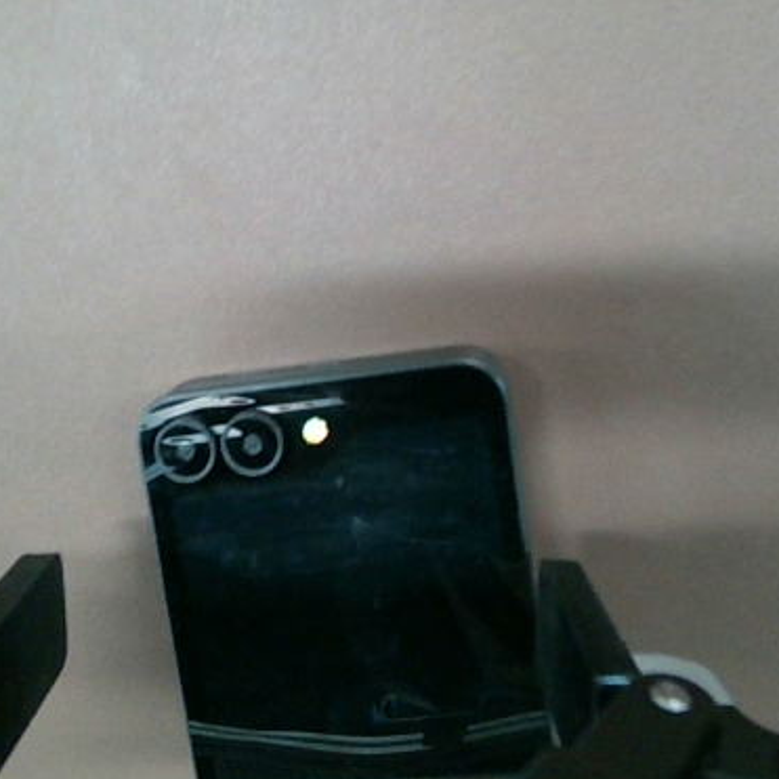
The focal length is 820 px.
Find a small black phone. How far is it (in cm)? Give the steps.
Position in the image: (337, 500)
Opposite edges: (166, 599), (528, 553)
Span in the image = sqrt((528 - 166)^2 + (599 - 553)^2) = 365 px
True span ≈ 7.0 cm
Depth = focal length * true span / span in the image = 820 * 7.0 / 365 = 15.7 cm
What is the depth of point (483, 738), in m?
0.15
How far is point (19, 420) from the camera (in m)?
0.17
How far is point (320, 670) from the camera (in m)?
0.15
